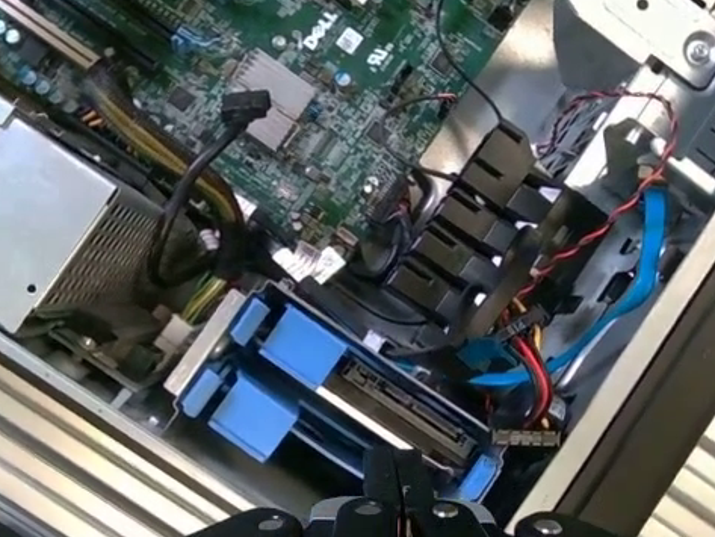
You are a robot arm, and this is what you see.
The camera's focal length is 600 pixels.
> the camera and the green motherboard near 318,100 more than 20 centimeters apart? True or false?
true
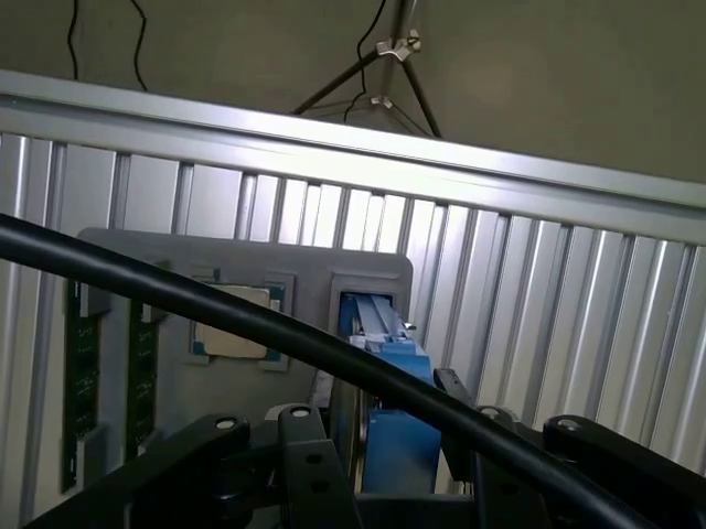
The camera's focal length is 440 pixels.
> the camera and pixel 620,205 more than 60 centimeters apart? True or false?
false
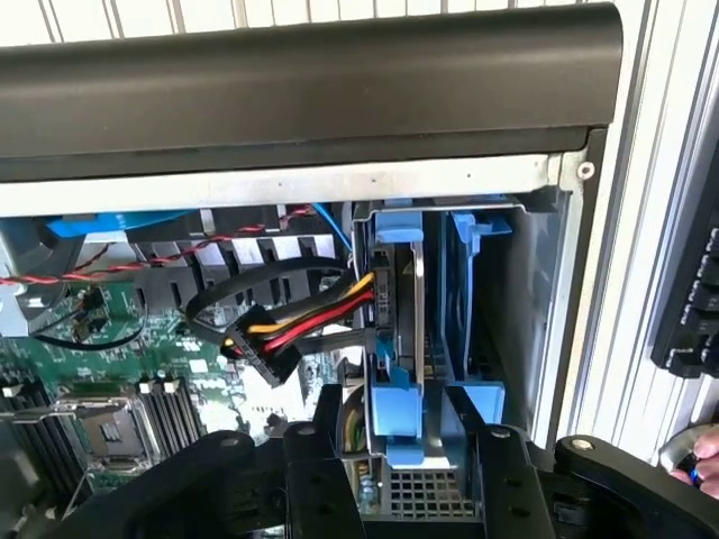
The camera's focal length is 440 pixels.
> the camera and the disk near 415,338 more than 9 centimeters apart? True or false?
true
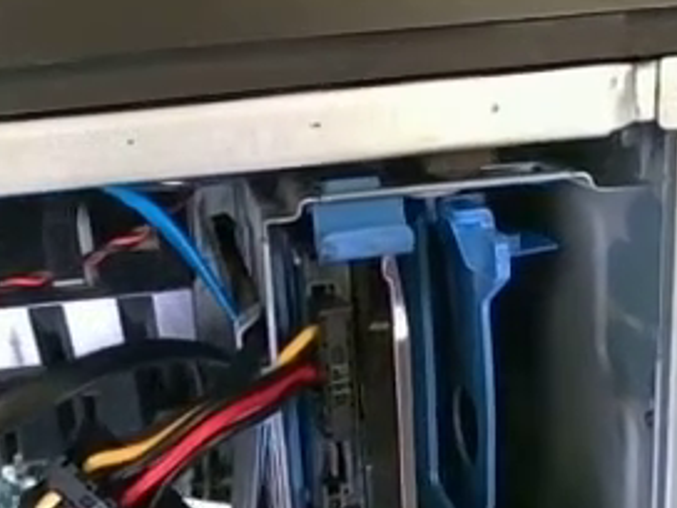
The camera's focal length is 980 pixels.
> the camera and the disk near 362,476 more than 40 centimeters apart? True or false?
false
